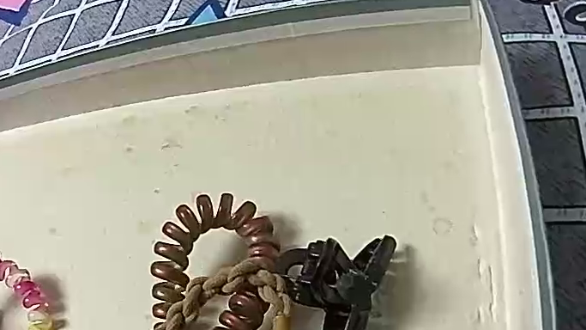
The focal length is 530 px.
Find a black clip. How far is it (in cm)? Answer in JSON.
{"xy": [335, 282], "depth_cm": 14.2}
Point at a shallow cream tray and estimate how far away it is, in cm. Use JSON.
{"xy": [359, 127], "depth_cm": 18.8}
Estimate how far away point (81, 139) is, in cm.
23.3
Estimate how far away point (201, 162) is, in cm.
20.2
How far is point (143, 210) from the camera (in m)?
0.199
